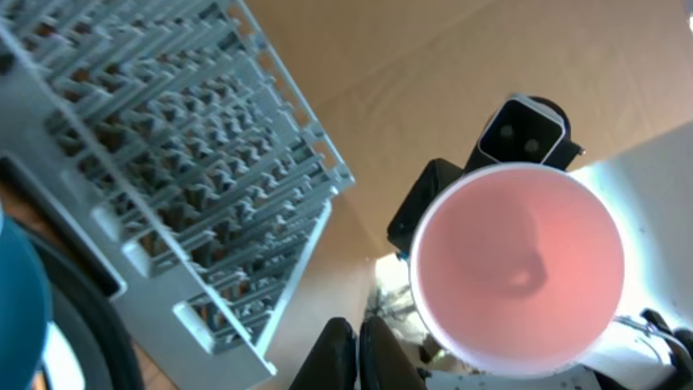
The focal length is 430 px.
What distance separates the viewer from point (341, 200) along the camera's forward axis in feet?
3.351

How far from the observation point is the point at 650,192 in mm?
3305

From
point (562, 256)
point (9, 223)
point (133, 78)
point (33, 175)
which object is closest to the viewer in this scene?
point (562, 256)

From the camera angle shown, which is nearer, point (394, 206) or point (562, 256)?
point (562, 256)

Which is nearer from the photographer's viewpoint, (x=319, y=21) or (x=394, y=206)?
(x=319, y=21)

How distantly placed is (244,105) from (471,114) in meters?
0.481

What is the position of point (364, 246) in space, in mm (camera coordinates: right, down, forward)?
(43, 122, 1027)

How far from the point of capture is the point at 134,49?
0.544 m

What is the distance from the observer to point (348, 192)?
1034 millimetres

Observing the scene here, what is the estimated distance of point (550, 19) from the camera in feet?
2.709

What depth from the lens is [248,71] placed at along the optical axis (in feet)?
2.523

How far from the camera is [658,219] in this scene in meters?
3.365

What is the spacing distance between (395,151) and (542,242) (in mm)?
852

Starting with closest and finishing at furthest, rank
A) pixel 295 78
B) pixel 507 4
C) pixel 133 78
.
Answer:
pixel 133 78
pixel 507 4
pixel 295 78

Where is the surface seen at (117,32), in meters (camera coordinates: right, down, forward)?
(-0.274, -0.195, 0.511)

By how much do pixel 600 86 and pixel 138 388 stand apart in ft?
3.079

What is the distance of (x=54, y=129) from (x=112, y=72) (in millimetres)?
202

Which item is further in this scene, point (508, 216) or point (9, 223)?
point (9, 223)

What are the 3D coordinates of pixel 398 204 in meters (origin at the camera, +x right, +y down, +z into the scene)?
(0.125, 0.022, 1.025)

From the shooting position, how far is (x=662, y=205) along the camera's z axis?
331.9cm

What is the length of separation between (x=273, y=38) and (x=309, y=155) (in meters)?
0.297

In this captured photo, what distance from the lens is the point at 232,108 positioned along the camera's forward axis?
720 millimetres

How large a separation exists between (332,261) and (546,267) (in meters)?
0.723
